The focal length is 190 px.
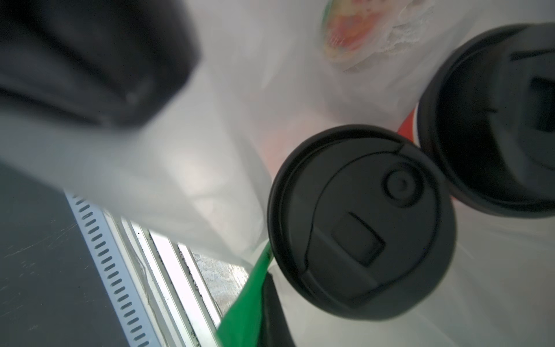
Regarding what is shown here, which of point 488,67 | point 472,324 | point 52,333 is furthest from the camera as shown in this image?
point 52,333

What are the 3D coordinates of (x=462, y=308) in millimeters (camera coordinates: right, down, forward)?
(252, 161, 249)

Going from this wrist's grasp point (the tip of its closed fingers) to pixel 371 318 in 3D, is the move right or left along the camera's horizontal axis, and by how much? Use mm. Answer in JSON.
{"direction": "right", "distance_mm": 46}

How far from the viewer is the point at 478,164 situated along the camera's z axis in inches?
3.55

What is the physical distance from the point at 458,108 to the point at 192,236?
11.44 inches

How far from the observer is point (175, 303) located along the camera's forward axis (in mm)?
271

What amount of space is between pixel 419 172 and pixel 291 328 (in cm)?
26.0

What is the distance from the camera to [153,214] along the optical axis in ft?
0.92

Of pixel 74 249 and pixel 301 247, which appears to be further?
pixel 74 249

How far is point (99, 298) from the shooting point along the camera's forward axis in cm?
27.4

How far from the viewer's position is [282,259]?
10.0 centimetres

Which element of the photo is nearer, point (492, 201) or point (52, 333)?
point (492, 201)

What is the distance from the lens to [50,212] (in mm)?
283

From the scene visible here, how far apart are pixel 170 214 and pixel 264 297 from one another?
0.24m

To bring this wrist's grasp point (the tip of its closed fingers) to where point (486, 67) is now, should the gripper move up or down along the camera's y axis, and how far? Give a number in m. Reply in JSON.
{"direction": "up", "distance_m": 0.094}

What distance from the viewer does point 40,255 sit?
0.28 meters

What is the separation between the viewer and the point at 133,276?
273 millimetres

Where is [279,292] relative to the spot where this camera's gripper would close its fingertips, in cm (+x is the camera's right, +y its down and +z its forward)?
(1.9, 9.8, 16.6)

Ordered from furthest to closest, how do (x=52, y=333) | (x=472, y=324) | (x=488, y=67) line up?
(x=52, y=333) > (x=472, y=324) > (x=488, y=67)

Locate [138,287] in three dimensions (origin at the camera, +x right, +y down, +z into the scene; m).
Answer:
(-0.178, 0.149, 0.272)

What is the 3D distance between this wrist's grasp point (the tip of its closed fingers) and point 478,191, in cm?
11.4

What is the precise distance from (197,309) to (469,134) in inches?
12.69

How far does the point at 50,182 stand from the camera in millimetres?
286

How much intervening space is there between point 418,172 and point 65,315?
0.44 meters

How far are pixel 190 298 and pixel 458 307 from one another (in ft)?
1.15

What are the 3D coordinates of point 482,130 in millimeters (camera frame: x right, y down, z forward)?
(96, -18, 86)

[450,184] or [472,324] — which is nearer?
[450,184]
